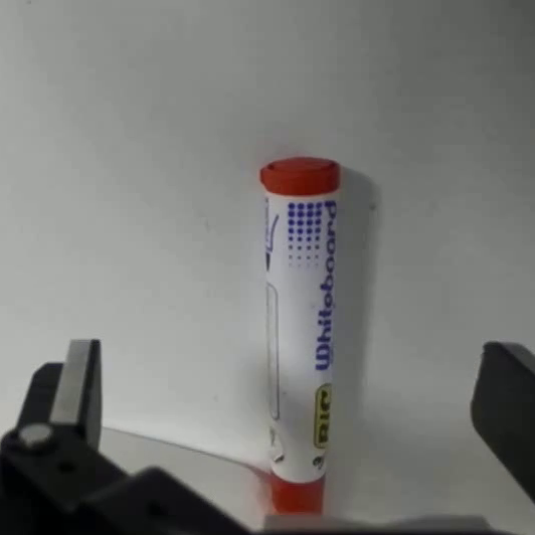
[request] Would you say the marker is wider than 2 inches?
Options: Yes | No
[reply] No
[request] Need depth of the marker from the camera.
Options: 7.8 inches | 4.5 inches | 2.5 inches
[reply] 7.8 inches
